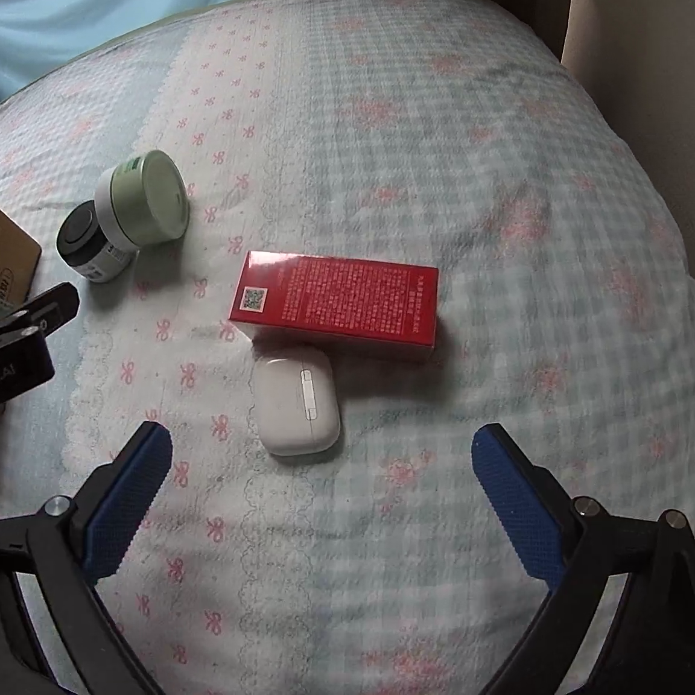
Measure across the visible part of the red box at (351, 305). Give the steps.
True size ≈ 10.3 cm
Endpoints: (236, 292), (436, 315)
Apparent size = √((436 - 236)² + (315 - 292)²) = 201 px
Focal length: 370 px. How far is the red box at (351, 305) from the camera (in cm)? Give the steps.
Depth = focal length × true size / apparent size = 370 × 10.3 / 201 = 19.0 cm
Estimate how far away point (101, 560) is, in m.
0.06
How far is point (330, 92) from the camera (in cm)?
29.9
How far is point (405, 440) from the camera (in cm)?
18.8
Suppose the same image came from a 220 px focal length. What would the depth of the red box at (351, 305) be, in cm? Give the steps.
Depth = focal length × true size / apparent size = 220 × 10.3 / 201 = 11.3 cm
